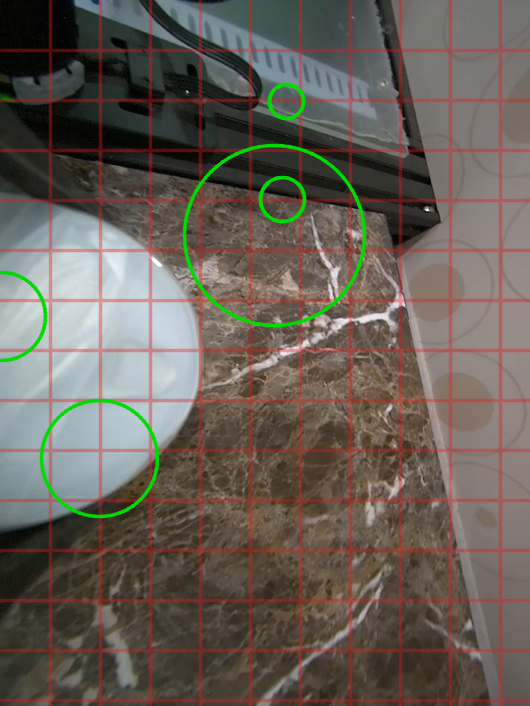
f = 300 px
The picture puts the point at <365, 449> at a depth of 8.2 inches.
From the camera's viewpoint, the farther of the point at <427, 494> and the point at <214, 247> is the point at <427, 494>.
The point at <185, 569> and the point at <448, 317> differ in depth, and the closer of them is the point at <185, 569>.
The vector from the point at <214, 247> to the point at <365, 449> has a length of 6.6 inches.
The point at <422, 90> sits 11.8 inches from the camera.
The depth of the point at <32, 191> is 2.9 inches.
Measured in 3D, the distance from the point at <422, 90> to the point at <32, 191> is 14.9 inches.
